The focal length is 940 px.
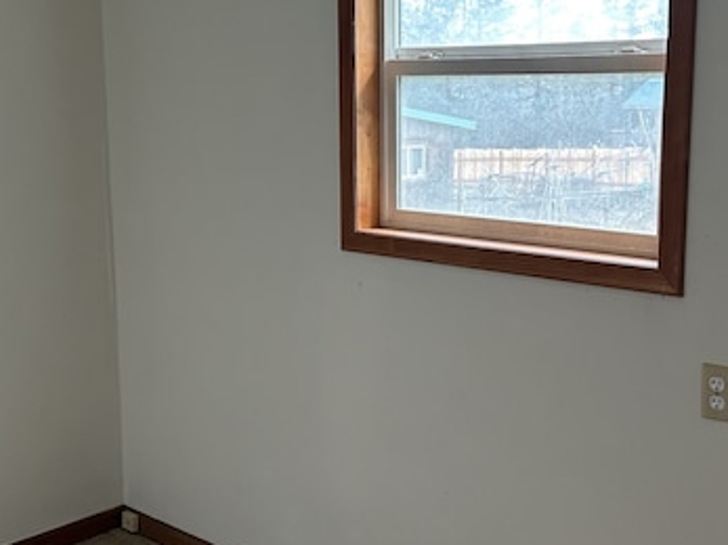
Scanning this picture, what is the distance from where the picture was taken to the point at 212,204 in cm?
305

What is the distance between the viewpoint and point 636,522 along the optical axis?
2.16 meters

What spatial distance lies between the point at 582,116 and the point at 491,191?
1.06ft

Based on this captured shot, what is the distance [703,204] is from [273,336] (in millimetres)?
1444

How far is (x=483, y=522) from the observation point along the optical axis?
246 cm

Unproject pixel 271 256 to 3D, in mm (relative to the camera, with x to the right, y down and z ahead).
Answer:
(-278, -49, 2895)

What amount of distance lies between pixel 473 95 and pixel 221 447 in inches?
59.4

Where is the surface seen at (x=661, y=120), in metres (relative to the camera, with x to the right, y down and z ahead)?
(0.66, -0.34, 2.03)

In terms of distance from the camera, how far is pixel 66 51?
325 cm

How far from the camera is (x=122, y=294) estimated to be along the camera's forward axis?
136 inches

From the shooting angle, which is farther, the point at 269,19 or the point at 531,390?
the point at 269,19

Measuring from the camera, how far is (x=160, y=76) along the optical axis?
315cm

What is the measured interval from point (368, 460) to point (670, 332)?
3.39 ft

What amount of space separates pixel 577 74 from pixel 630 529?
42.3 inches

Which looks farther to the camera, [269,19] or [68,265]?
[68,265]

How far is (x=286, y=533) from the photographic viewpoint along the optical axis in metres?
3.02

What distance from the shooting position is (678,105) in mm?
1946

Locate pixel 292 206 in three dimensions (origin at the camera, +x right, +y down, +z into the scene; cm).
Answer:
(-21, -20, 280)

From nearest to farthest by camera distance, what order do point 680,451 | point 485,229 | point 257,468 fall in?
point 680,451 < point 485,229 < point 257,468

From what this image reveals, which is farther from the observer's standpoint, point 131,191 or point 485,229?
point 131,191

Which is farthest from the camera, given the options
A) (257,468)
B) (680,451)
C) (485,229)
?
(257,468)

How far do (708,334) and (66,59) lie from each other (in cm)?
232

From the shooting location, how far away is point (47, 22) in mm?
3194
